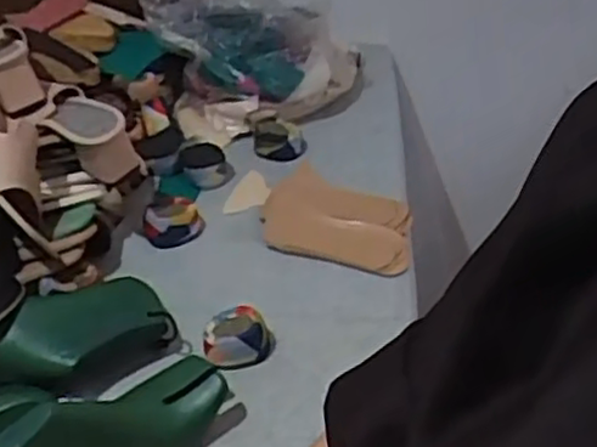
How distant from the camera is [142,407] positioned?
68.7cm

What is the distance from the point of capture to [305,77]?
1022mm

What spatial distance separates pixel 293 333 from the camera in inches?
31.28

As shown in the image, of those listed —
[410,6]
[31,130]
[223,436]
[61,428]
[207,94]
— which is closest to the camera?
[61,428]

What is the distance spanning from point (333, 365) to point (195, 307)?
0.15 meters

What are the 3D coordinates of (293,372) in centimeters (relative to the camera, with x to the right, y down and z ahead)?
(-0.4, 13.8, 75.8)

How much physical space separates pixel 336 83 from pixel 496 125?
0.49 m

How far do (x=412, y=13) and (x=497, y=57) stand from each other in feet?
0.74

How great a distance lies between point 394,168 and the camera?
1.05 m

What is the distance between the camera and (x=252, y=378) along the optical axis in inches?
29.78

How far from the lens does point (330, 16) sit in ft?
3.38

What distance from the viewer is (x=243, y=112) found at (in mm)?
1022

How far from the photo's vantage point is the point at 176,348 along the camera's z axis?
2.583 ft

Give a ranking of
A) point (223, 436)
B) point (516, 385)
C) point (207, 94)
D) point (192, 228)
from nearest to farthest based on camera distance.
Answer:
point (516, 385) → point (223, 436) → point (192, 228) → point (207, 94)

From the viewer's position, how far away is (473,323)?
0.30m

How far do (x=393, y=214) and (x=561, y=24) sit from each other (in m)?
0.52

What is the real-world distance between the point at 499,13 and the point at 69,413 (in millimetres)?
931

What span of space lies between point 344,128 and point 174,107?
0.23 metres

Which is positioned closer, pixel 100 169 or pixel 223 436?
pixel 223 436

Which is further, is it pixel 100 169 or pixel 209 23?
pixel 209 23

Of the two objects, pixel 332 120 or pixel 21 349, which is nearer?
pixel 21 349

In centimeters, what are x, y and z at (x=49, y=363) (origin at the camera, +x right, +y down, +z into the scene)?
(-21.9, 12.3, 72.8)

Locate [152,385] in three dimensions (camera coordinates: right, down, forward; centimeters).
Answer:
(-12.5, 13.9, 70.5)
